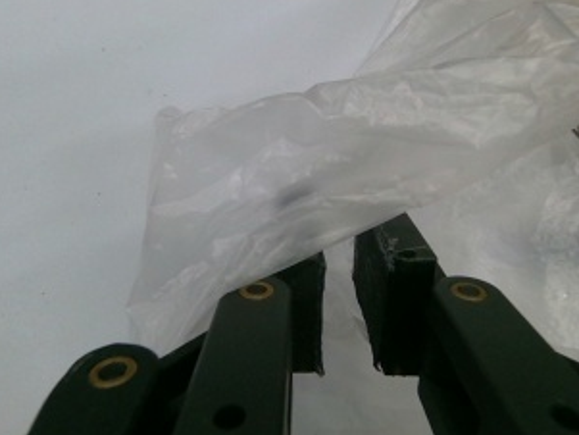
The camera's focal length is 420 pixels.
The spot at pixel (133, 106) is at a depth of 13.1cm.
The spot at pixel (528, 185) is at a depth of 11.8cm.
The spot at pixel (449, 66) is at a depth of 13.4cm.
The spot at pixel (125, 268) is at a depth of 11.0cm.
